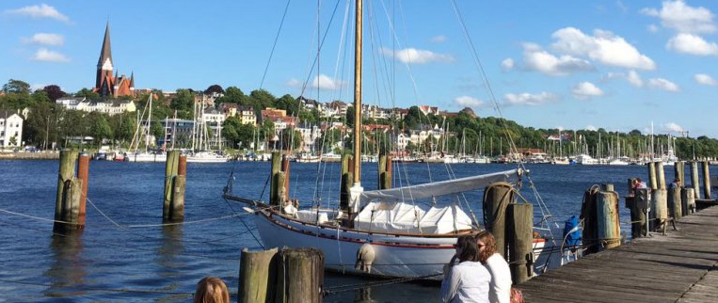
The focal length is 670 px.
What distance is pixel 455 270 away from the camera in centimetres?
688

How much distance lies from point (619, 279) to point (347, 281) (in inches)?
328

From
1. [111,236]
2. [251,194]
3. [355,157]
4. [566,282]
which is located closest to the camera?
[566,282]

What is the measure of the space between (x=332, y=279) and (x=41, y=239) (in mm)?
13204

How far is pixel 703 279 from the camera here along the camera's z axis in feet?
33.1

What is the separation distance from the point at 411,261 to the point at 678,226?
7717mm

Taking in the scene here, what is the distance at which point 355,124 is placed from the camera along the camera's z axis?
20.5 metres

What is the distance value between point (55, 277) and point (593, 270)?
1393 centimetres

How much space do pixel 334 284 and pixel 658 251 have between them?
309 inches

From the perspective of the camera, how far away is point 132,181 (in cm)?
7019

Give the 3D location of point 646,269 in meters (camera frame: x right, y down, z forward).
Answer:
(4.88, 2.01, 11.02)

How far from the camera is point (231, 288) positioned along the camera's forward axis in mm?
16643

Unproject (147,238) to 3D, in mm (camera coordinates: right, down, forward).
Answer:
(-8081, 3337, 26030)

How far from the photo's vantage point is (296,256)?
686cm

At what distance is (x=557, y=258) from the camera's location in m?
16.5

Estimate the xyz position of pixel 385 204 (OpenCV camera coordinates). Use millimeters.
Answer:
(708, 1415, 17681)

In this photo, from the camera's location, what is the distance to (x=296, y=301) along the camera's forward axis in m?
6.88

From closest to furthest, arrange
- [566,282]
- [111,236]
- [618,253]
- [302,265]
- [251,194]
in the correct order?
1. [302,265]
2. [566,282]
3. [618,253]
4. [111,236]
5. [251,194]

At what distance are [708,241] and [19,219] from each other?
29.5m

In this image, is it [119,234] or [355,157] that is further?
[119,234]

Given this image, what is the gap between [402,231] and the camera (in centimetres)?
1637

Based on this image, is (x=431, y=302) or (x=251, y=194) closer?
(x=431, y=302)

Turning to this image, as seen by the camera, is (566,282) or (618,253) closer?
(566,282)
